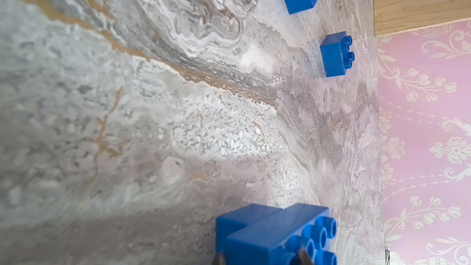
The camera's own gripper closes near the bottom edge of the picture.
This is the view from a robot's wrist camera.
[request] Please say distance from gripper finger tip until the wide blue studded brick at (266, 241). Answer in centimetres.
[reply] 1.4cm
